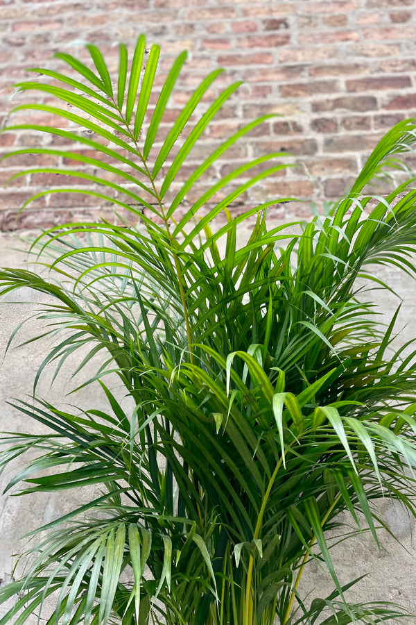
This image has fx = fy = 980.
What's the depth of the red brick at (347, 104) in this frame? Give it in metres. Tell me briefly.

About 3.1 metres from the camera.

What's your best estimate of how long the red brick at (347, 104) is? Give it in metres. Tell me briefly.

Probably 0.2 metres.

